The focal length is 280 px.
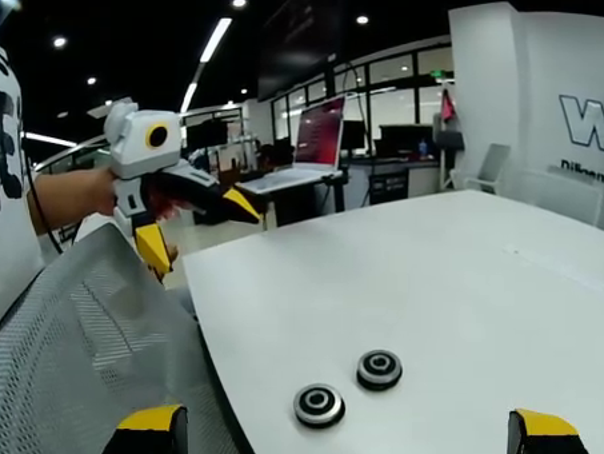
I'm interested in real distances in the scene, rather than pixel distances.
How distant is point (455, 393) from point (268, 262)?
1.332 feet

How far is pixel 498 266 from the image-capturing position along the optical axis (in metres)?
0.42

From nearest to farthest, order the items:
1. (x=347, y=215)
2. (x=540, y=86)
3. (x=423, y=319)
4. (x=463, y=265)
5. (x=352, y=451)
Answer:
1. (x=352, y=451)
2. (x=423, y=319)
3. (x=463, y=265)
4. (x=347, y=215)
5. (x=540, y=86)

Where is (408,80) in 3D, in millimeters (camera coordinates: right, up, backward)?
(1314, 2026, -3238)

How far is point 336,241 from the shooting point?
609 millimetres

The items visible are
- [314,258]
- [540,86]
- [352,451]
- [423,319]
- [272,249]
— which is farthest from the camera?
[540,86]

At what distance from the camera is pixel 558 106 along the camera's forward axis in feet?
4.93

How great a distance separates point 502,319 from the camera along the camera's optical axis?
28.6 cm

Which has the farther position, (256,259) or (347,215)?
(347,215)

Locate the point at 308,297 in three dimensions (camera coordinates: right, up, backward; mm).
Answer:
(9, -101, -401)

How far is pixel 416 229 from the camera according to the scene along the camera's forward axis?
2.106ft

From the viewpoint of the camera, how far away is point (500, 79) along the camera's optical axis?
1.76m

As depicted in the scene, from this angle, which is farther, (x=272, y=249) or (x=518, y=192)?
(x=518, y=192)

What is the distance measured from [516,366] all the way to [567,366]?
0.07 meters

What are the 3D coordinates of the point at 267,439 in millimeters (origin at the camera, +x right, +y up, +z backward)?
(-37, -174, -186)

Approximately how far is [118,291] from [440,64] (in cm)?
370.2

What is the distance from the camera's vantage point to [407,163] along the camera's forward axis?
2.19m

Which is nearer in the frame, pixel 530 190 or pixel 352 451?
pixel 352 451

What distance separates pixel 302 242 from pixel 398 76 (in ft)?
12.13

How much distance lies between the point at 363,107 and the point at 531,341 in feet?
14.12

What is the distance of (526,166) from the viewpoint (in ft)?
6.04

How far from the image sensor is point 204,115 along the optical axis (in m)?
4.87

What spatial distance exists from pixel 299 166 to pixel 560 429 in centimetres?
101.9
